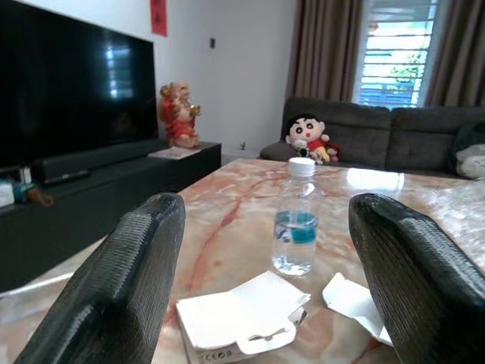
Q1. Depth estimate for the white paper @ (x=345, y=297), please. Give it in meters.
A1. I'd estimate 0.314 m.

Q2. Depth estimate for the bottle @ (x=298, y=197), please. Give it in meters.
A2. I'd estimate 0.339 m.

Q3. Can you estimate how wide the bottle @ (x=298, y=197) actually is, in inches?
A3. About 1.8 in across.

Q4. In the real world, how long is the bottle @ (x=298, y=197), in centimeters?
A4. I'd put the bottle @ (x=298, y=197) at 13.6 cm.

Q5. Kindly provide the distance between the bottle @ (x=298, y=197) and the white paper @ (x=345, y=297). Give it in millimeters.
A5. Somewhere around 113 mm.

